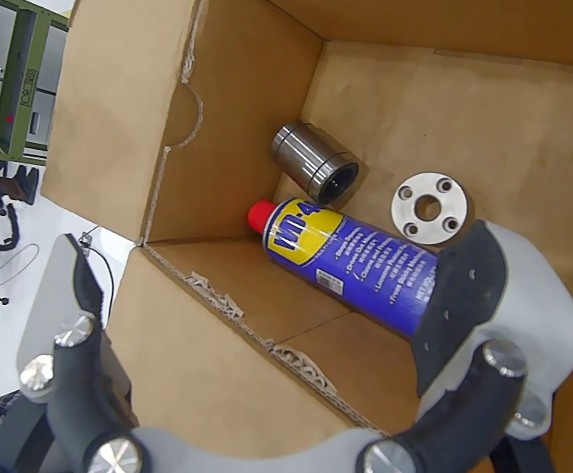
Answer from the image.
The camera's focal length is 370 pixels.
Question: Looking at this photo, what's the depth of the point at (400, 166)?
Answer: Close to 320mm.

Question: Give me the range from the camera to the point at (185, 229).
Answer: Estimated at 321mm.

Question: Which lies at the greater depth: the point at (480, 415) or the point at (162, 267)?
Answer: The more distant is the point at (162, 267).

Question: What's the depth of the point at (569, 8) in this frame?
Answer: 172mm from the camera.

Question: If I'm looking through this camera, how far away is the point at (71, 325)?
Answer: It's about 81mm away.

